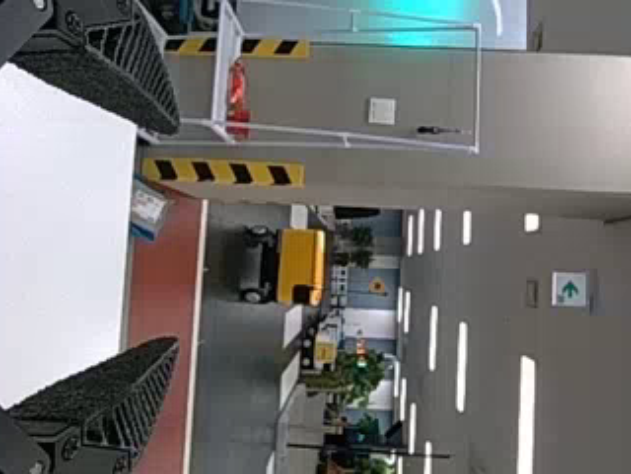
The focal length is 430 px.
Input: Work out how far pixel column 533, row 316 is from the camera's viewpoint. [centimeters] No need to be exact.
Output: about 372 centimeters
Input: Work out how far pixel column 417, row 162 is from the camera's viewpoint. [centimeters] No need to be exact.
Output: about 199 centimeters
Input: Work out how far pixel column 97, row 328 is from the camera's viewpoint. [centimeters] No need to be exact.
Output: about 50 centimeters
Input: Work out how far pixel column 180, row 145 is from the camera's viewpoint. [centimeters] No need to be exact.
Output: about 211 centimeters
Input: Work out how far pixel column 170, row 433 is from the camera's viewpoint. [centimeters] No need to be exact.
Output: about 268 centimeters
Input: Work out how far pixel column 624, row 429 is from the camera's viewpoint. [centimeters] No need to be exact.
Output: about 236 centimeters
